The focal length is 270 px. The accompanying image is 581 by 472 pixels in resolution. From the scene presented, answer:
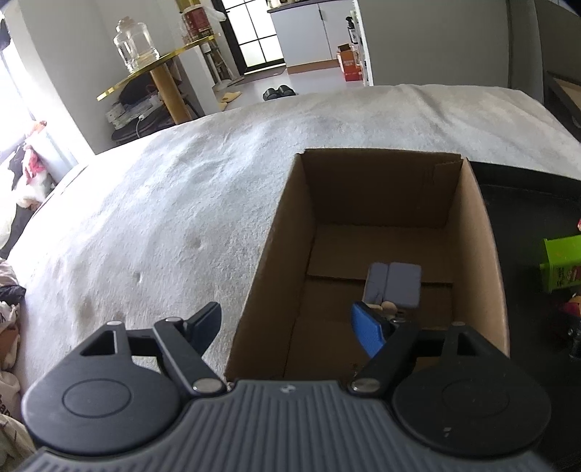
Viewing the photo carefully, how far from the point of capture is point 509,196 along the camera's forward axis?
235mm

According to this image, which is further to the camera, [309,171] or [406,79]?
[406,79]

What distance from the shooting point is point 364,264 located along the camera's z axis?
9.15 inches

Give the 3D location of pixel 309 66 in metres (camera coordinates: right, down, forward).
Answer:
(0.229, -1.664, 2.185)

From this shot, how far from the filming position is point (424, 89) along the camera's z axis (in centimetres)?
48.2

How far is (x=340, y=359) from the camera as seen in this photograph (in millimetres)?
187

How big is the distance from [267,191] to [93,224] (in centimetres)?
41.1

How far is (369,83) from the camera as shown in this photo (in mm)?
1379

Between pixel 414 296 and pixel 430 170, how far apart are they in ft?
0.337

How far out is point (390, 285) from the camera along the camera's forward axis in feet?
0.584

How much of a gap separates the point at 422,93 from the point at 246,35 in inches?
111.22

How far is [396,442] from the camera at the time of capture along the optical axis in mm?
40

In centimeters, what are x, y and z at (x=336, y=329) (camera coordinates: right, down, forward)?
(4.0, 7.0, 20.3)

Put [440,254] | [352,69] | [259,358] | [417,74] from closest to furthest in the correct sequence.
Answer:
[259,358] < [440,254] < [417,74] < [352,69]

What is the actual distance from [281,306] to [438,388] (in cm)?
14.1

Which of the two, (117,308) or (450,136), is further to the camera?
(450,136)

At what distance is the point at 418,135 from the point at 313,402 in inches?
17.20

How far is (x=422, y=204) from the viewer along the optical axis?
0.219 metres

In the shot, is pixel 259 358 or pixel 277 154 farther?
pixel 277 154

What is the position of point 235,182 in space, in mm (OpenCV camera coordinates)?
(-76, -89, 402)

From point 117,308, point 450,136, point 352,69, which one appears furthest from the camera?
point 352,69

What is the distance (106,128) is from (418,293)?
1.743 meters

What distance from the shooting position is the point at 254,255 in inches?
11.35
